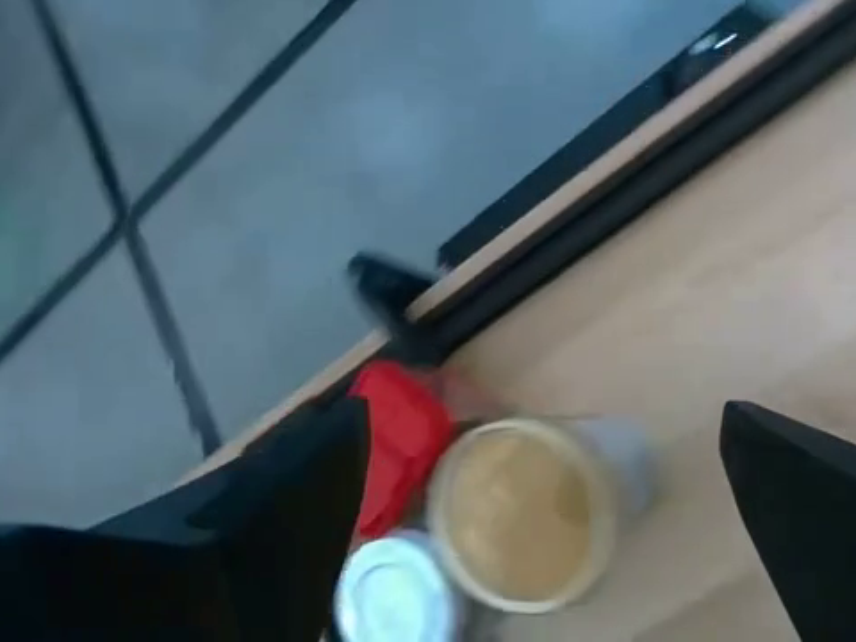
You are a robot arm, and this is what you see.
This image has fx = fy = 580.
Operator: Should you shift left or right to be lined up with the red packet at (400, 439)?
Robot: left
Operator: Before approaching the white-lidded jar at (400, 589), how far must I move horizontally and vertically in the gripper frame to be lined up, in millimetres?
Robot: left 37, down 92
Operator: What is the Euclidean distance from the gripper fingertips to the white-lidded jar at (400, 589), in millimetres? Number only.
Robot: 113
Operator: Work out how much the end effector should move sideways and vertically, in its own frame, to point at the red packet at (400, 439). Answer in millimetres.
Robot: left 42, down 64
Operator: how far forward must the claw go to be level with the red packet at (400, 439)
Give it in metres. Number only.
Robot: 0.10
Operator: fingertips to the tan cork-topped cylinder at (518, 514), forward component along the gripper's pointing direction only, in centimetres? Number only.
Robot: 5
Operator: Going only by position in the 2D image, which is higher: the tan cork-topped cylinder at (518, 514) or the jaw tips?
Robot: the jaw tips
